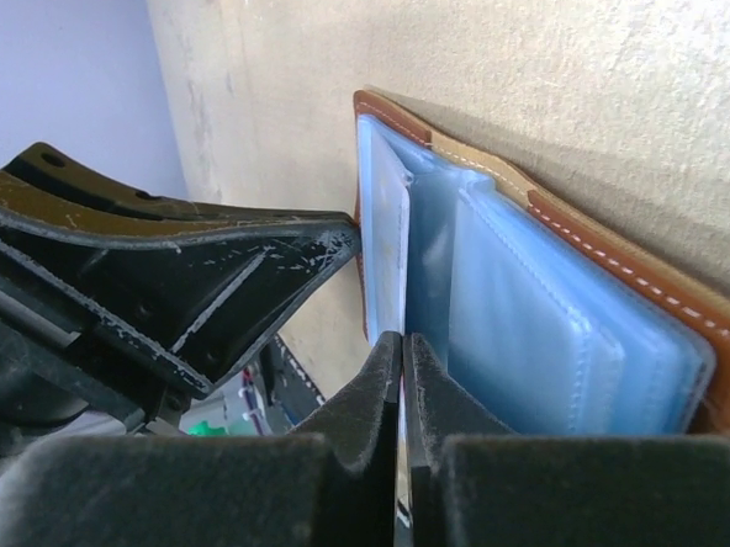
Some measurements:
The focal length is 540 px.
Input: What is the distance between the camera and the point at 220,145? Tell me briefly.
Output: Roughly 43.5 centimeters.
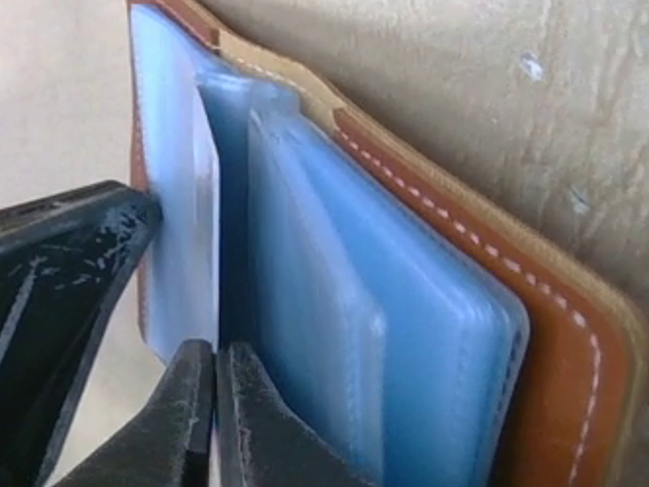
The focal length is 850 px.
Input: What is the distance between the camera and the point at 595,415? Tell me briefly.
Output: Roughly 10.1 centimeters.
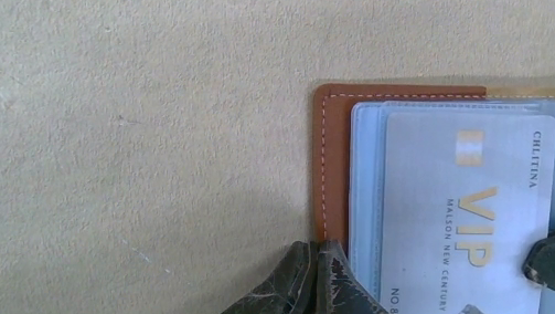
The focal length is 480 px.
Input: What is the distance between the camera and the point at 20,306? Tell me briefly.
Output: Roughly 13.6 centimeters.
